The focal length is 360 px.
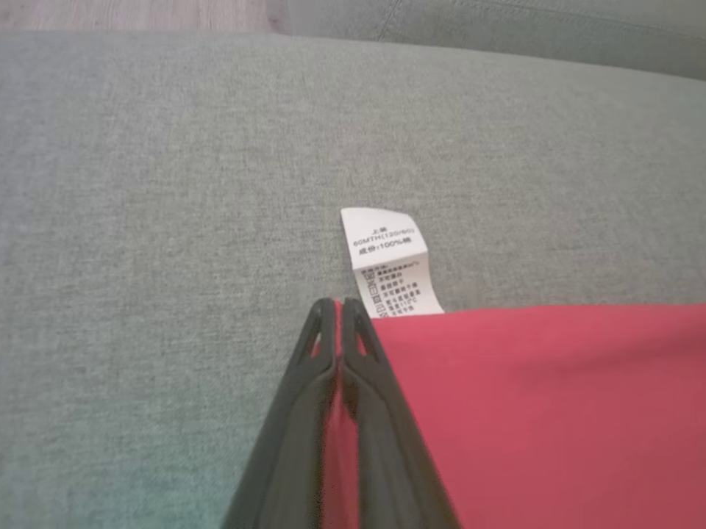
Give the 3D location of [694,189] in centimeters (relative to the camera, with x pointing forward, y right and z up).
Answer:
(19.6, 18.4, 4.0)

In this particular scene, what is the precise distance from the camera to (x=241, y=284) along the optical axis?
12.2cm

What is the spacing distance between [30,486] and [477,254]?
0.16 metres

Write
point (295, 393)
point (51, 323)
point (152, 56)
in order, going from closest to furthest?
1. point (295, 393)
2. point (51, 323)
3. point (152, 56)

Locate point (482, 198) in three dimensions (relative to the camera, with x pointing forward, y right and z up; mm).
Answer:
(161, 57, 29)

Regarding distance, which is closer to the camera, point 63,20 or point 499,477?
point 499,477

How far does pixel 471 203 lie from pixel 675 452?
117 mm

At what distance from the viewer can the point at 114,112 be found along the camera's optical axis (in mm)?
149

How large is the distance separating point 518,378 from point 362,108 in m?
0.14

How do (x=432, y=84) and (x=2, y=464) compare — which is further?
(x=432, y=84)

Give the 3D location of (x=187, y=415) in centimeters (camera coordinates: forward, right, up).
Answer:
(10.2, -4.9, -4.5)

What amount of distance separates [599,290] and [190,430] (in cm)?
16.1

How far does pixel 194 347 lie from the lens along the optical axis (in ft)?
0.36

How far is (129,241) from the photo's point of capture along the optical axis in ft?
0.40

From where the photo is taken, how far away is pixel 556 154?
7.34 inches

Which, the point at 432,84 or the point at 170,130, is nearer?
the point at 170,130

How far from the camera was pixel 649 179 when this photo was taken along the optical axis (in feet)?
0.63

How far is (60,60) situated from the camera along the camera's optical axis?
162mm

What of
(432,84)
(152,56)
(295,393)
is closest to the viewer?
(295,393)

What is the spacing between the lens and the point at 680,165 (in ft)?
0.67

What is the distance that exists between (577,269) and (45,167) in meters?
0.22

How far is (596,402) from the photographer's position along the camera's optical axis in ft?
0.41

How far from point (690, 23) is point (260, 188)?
0.54 m
